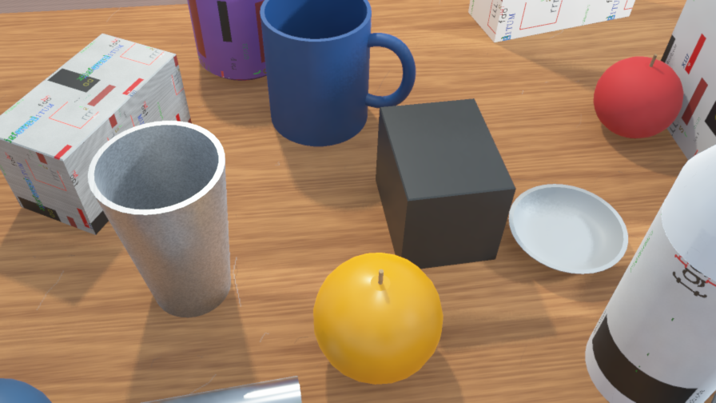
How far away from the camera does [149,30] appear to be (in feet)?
2.01

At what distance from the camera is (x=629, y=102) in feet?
1.59

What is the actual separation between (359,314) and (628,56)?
16.40 inches

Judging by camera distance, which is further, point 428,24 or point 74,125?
point 428,24

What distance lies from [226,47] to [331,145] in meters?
0.12

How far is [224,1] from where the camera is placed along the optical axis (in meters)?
0.50

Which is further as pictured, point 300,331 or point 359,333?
point 300,331

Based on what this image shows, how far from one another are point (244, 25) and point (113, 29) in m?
0.17

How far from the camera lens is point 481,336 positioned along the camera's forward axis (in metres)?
0.40

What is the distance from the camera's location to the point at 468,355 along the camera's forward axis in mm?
387

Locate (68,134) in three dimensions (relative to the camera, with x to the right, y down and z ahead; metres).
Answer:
(-0.183, -0.042, 0.406)

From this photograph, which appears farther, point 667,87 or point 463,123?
point 667,87

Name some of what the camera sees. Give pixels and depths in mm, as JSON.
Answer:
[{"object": "box", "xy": [82, 122], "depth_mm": 414}, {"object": "bowl", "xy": [568, 229], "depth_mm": 450}, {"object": "mug", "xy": [324, 69], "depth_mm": 455}]

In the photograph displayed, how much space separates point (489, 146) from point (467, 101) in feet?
0.15

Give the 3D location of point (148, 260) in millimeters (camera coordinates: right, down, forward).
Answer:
(-114, 32, 349)

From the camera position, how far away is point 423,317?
13.26 inches

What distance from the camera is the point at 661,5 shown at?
2.172 feet

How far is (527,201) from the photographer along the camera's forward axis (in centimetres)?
45.8
